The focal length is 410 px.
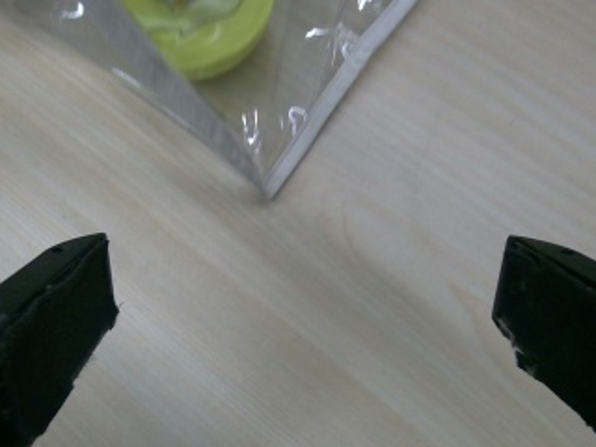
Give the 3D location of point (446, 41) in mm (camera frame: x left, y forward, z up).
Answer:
(-84, 236, 103)

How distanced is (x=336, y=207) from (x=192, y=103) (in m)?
0.100

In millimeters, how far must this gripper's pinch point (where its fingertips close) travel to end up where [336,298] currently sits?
110

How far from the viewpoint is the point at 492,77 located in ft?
0.769

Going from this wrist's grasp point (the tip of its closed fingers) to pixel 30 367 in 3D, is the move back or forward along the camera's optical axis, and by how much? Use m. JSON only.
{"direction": "back", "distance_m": 0.052}

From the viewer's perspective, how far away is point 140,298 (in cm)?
21.3

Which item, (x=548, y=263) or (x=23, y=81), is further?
(x=23, y=81)

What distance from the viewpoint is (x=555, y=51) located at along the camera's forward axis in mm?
238

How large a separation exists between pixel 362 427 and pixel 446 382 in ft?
0.159

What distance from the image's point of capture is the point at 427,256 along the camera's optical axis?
0.723 feet

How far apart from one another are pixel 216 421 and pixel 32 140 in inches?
7.45

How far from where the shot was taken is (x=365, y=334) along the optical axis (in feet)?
0.703

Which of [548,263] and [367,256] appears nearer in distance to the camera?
[548,263]

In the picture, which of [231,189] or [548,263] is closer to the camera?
[548,263]

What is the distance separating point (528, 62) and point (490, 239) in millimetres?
103

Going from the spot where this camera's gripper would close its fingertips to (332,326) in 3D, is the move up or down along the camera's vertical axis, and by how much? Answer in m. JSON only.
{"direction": "down", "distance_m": 0.048}

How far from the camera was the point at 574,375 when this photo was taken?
0.075m

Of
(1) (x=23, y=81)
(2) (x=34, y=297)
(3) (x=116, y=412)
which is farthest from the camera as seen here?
(1) (x=23, y=81)

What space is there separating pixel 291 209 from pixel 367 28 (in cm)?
10.9

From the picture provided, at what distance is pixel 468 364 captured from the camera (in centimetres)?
21.4

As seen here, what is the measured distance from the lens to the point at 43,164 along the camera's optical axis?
221 mm

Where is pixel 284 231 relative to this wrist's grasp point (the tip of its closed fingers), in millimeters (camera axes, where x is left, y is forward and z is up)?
(8, 107, 2)

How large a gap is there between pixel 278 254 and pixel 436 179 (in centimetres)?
9.5

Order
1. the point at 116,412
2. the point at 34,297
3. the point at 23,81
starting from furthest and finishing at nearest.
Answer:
the point at 23,81 > the point at 116,412 > the point at 34,297

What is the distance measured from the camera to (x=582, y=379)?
74 mm

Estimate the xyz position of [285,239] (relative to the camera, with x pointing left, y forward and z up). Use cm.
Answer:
(0.7, 21.9, -0.9)

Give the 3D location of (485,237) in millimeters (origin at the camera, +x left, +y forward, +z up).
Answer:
(-99, 223, -7)
